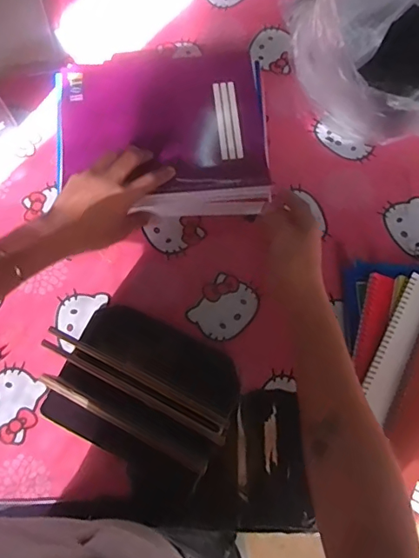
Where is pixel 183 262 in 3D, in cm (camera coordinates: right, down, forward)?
(-3.3, -2.1, 63.2)

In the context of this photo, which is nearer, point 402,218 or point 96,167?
point 96,167

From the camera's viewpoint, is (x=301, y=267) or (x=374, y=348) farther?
(x=374, y=348)

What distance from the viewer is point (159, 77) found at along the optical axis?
0.63 metres

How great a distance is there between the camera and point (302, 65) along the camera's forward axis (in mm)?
632

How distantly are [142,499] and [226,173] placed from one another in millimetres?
386

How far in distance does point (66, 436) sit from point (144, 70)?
0.47 metres

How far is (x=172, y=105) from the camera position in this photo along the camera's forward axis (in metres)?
0.61

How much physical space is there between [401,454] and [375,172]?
14.06 inches

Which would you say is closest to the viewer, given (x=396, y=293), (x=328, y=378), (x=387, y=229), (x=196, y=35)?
(x=328, y=378)

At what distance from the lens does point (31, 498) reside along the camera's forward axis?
55.1 centimetres

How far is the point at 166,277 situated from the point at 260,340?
141 millimetres

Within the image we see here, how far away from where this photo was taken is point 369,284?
604 mm

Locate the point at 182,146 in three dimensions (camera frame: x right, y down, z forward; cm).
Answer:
(-3.4, -16.5, 59.8)

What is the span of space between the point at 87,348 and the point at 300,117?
1.417 feet

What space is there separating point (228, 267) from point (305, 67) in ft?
0.92

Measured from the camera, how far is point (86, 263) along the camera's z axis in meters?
0.62

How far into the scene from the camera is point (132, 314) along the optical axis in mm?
606

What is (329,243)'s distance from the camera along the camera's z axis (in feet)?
2.11

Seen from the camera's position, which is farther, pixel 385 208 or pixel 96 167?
pixel 385 208

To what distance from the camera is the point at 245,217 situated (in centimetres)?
64.0

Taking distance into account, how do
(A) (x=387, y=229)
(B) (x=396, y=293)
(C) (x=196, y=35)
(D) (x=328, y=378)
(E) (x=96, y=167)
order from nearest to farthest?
(D) (x=328, y=378) → (E) (x=96, y=167) → (B) (x=396, y=293) → (A) (x=387, y=229) → (C) (x=196, y=35)

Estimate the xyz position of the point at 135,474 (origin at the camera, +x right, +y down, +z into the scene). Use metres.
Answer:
(-0.084, 0.219, 0.560)
